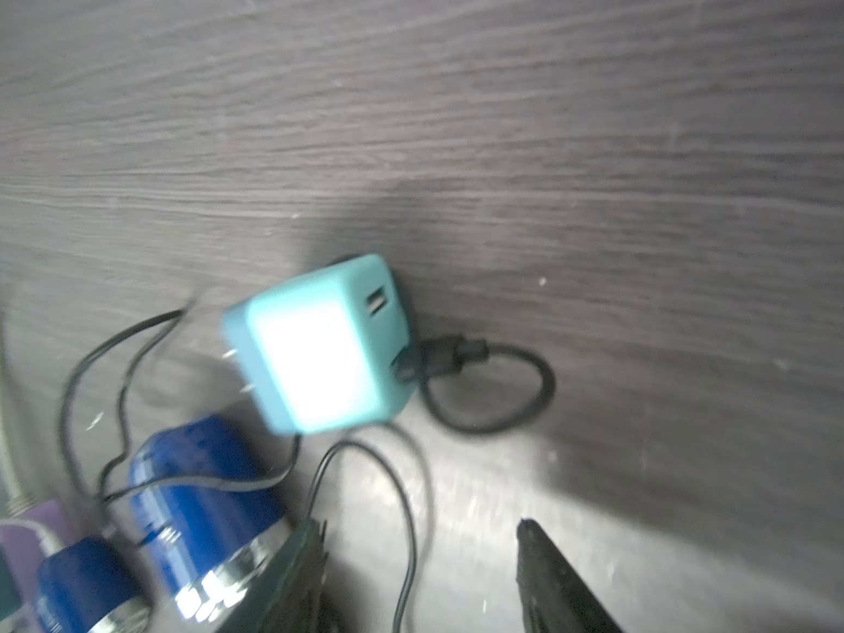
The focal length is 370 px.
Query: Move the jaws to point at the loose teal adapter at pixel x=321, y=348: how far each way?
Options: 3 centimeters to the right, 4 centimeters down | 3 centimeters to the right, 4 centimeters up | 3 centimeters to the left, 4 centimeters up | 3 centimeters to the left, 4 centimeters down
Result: 3 centimeters to the left, 4 centimeters up
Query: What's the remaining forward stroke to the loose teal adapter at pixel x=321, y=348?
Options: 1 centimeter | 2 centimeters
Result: 2 centimeters
